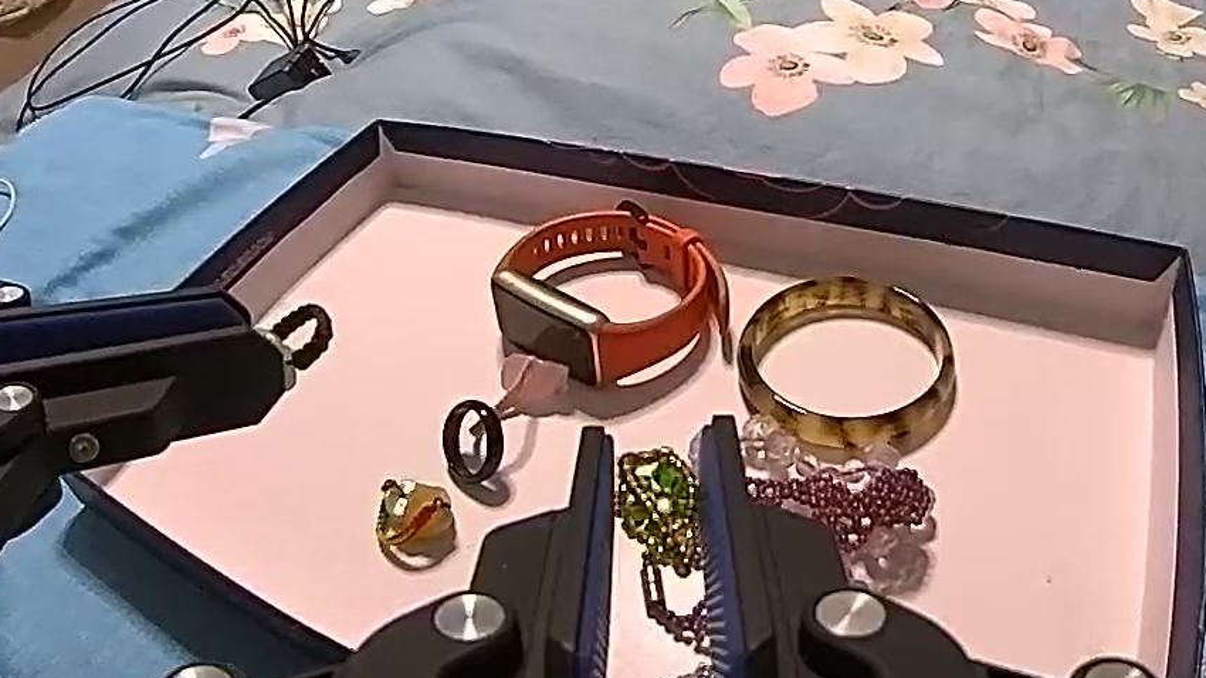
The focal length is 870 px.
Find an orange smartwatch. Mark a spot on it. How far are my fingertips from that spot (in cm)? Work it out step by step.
Where the fingertips would meet: at (657, 480), depth ≈ 12.9 cm
Orange smartwatch: at (538, 317), depth ≈ 24.8 cm
Forward = object depth - fingertip depth = 24.8 - 12.9 = 11.9 cm
Right of the fingertips ≈ -3.3 cm
Down from the fingertips ≈ -1.4 cm
Straight-line distance = √(forward² + right² + down²) = √(11.9² + (-3.3)² + (-1.4)²) = 12.4 cm
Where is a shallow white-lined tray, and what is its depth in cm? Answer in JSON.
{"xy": [1066, 470], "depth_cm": 20.7}
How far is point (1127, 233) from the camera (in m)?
0.391
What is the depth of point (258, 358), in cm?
13.9
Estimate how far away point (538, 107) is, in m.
0.529
